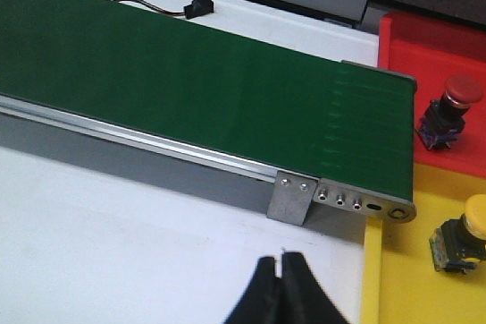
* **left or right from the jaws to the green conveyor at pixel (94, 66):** left
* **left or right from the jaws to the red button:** right
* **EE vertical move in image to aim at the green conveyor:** up
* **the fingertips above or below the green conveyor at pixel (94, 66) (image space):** below
